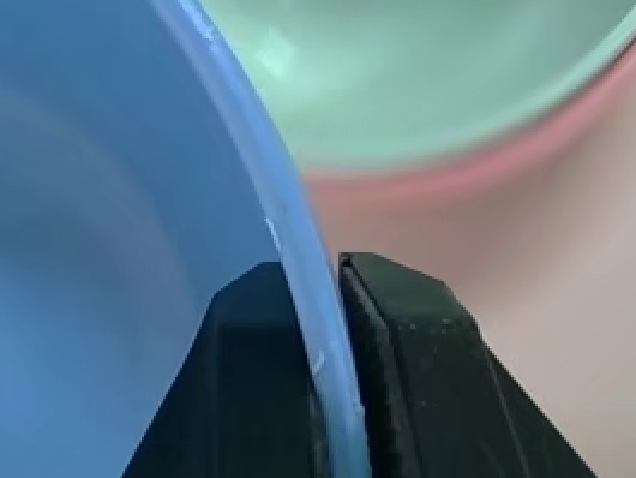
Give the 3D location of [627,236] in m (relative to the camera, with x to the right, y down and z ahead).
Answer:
(0.070, -0.001, 0.224)

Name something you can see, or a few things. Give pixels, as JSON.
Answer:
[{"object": "pink bowl", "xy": [500, 157]}]

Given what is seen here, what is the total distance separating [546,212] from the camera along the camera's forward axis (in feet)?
0.747

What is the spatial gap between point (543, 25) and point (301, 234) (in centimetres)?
17.5

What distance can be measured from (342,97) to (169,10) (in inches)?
6.72

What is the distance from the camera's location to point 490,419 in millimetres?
68

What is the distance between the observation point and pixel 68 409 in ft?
0.404

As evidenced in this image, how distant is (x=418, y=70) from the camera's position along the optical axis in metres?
0.238

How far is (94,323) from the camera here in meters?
0.122

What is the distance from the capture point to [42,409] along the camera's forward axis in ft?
0.407

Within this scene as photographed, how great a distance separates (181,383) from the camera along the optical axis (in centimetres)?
7.0

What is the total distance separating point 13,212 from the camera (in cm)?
12.4

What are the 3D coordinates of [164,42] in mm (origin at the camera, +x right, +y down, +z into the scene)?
(-12, -16, 74)

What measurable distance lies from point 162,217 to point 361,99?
13.4cm

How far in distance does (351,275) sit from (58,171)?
0.052m
